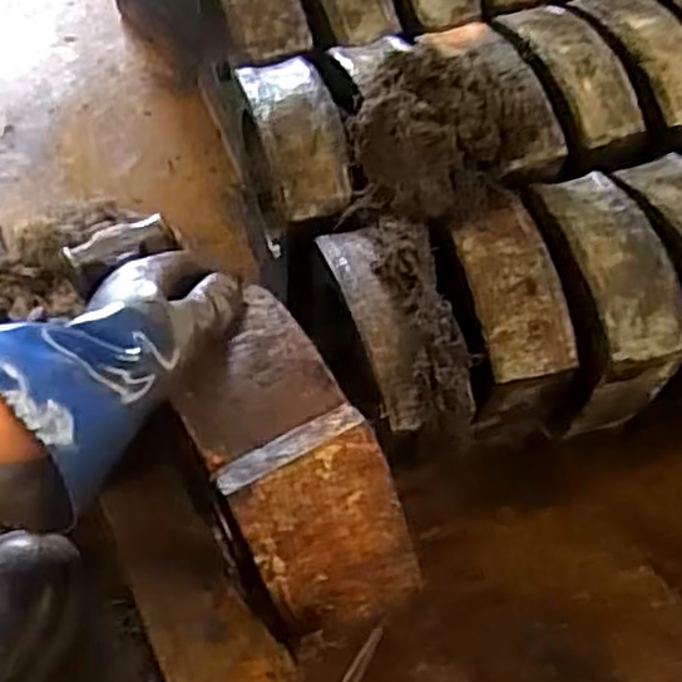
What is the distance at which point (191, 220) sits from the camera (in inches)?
31.75

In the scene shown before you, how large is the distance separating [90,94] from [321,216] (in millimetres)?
376

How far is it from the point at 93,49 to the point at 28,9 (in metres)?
0.098

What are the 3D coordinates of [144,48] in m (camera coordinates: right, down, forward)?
(-0.200, -0.299, 0.861)

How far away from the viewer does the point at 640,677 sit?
61.1 centimetres

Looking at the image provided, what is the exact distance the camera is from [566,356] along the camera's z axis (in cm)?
54.4

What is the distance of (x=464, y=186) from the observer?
56.8 centimetres

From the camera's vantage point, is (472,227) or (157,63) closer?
(472,227)

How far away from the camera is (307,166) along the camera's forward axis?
60.0cm

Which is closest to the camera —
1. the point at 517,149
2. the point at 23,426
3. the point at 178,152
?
the point at 23,426

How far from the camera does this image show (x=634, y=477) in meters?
0.678

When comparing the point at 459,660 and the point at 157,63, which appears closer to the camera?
the point at 459,660

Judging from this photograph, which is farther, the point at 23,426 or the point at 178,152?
the point at 178,152

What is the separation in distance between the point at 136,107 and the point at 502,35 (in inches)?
14.68

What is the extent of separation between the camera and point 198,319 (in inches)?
18.86

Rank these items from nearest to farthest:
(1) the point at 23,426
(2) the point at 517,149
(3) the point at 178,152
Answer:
1. (1) the point at 23,426
2. (2) the point at 517,149
3. (3) the point at 178,152

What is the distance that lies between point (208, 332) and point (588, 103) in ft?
1.134

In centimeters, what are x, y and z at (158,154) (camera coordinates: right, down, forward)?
(-17.4, -17.8, 80.6)

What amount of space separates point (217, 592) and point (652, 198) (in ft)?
1.392

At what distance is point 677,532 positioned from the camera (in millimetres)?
659

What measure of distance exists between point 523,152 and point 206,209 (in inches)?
12.89

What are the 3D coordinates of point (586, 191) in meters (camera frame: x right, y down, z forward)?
(0.174, -0.106, 0.602)

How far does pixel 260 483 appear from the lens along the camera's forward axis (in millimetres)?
440
